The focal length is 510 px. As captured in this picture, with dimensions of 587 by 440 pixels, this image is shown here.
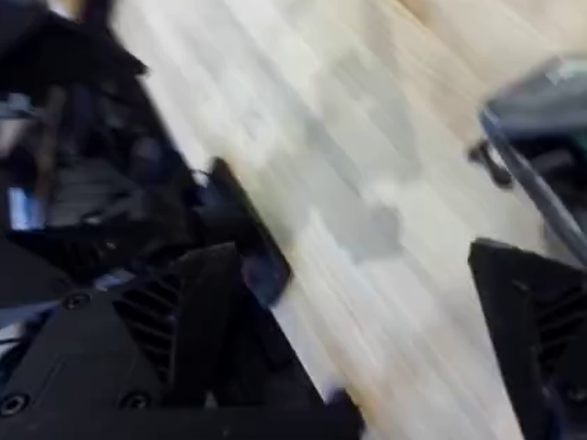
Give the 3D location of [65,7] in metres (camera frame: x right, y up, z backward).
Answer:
(-0.575, 0.543, -1.368)

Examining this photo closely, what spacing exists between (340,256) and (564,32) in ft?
0.90

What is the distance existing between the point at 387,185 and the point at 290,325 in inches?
8.62

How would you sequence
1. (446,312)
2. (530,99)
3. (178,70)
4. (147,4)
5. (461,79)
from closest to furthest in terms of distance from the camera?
(530,99)
(461,79)
(446,312)
(178,70)
(147,4)

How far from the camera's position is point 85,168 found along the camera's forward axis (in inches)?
109.99

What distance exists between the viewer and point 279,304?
0.59 m

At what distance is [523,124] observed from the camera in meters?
0.23

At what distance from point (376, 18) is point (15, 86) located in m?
0.28

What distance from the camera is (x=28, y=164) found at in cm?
176.5

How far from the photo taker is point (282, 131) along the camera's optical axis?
1.814 ft

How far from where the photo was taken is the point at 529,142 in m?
0.24

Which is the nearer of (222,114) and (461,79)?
(461,79)

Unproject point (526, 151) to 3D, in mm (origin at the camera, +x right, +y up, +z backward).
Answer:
(116, 34, -241)

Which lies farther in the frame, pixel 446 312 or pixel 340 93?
pixel 340 93

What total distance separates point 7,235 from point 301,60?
1.053 ft

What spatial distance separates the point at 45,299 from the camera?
295 millimetres

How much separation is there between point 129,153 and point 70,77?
2.60 meters

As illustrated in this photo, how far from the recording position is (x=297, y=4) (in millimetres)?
516

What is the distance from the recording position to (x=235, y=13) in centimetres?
61.4

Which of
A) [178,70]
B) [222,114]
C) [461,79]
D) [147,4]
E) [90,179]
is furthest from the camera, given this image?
[90,179]

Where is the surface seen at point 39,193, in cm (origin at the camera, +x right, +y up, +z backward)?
(-80.6, 8.5, -173.1)

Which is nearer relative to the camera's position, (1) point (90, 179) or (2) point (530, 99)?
(2) point (530, 99)

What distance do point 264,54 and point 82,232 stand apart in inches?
13.19
